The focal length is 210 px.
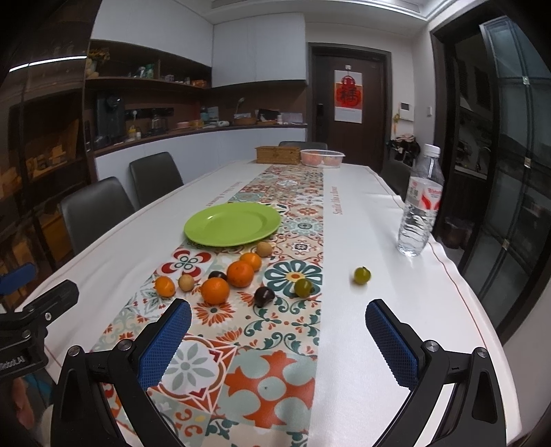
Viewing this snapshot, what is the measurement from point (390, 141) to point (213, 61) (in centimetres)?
216.1

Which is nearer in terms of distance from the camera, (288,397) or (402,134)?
(288,397)

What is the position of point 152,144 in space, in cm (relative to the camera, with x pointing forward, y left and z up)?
(111.6, 82.9, 60.7)

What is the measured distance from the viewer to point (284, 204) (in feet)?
2.00

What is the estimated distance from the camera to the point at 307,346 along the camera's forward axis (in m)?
0.22

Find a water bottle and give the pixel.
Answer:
(418,203)

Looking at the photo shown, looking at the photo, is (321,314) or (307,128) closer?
(321,314)

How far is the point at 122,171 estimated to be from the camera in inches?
36.36

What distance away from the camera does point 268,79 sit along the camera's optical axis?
169.9 cm

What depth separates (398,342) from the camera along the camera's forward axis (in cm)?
7.0

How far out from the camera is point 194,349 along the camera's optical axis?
21.2 centimetres

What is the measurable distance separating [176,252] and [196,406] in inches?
12.06

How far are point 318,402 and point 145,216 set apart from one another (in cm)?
64.7

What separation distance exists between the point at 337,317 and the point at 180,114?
2.43 metres

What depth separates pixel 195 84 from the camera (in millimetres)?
1740

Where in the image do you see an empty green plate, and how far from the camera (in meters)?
[232, 224], 0.488 meters

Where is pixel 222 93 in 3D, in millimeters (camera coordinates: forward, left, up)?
(2057, 671, 1719)

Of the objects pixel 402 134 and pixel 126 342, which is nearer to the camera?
pixel 126 342

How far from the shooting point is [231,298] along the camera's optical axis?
0.950 feet
